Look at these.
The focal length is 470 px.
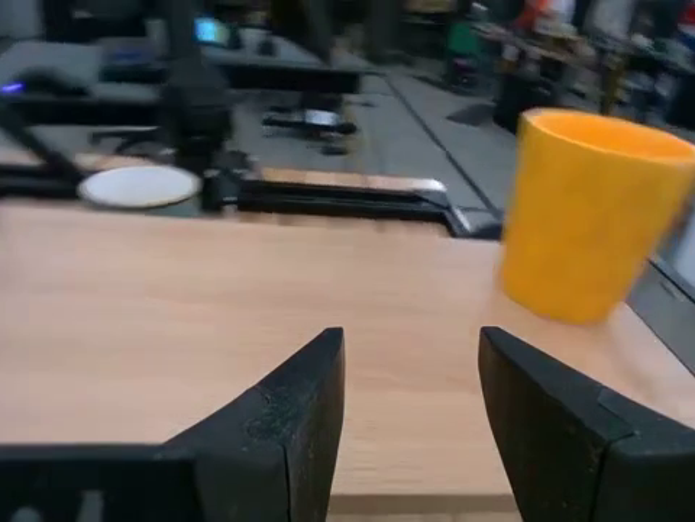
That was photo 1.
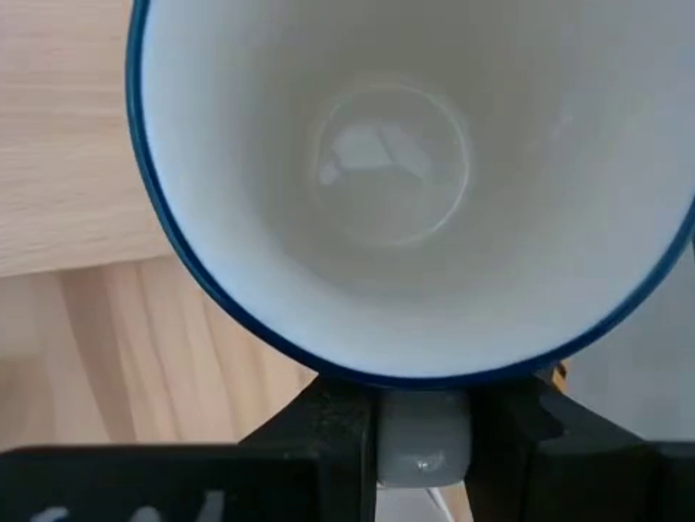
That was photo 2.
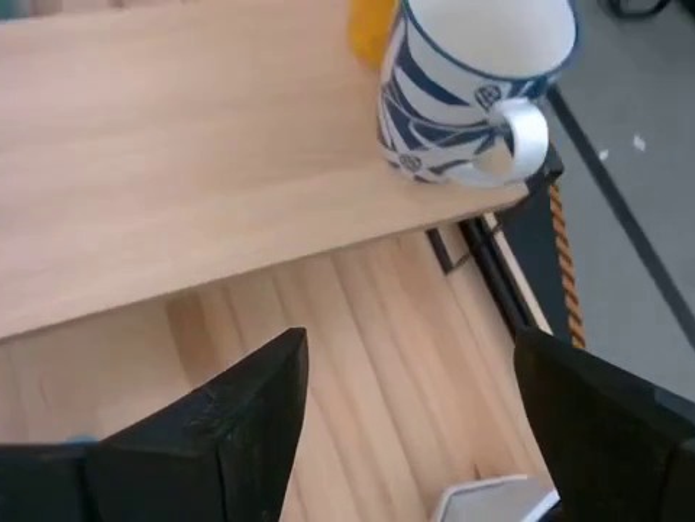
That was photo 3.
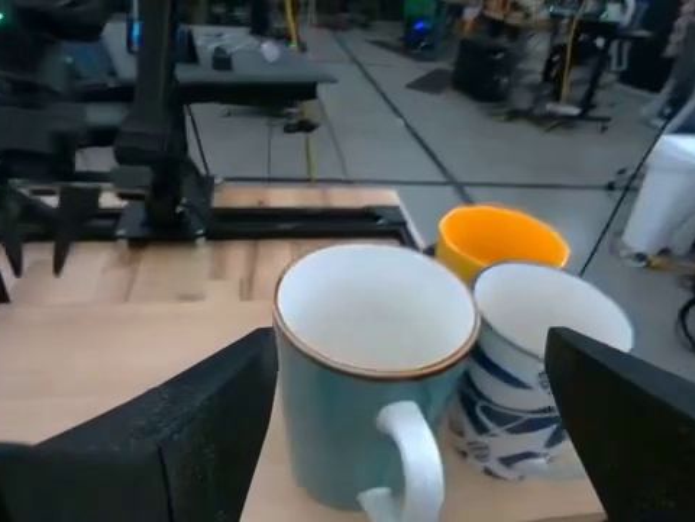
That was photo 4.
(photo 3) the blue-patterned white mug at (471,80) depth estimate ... 20.0 cm
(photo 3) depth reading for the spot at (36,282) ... 24.9 cm
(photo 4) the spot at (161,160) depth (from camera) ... 65.9 cm
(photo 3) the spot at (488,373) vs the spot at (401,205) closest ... The spot at (401,205)
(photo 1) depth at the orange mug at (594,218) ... 22.3 cm
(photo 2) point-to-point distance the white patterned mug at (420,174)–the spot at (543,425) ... 8.6 cm
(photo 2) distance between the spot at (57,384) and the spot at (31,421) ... 2.9 cm
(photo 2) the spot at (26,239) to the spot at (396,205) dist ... 14.5 cm
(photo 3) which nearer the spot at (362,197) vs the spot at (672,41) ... The spot at (362,197)
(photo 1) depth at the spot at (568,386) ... 7.2 cm
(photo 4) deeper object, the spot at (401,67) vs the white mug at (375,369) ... The spot at (401,67)
